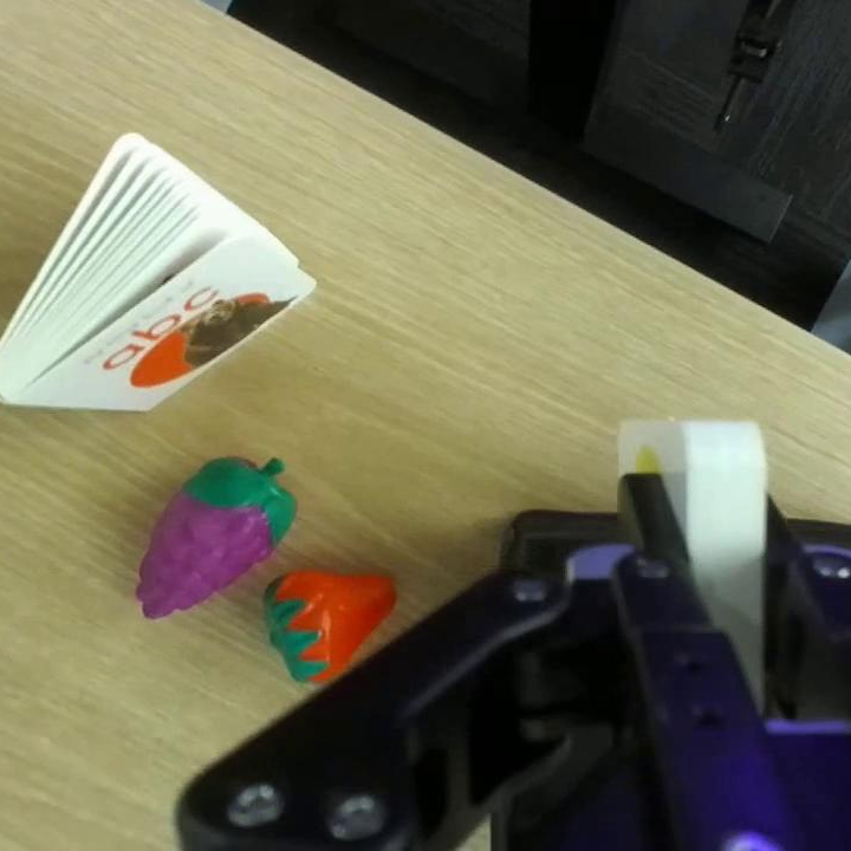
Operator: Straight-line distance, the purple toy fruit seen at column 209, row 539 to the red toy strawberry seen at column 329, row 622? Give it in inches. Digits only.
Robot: 2.1
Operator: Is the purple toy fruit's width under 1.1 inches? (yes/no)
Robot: no
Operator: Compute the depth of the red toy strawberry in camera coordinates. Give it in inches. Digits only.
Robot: 12.9
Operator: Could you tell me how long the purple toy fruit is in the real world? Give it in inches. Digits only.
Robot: 2.5
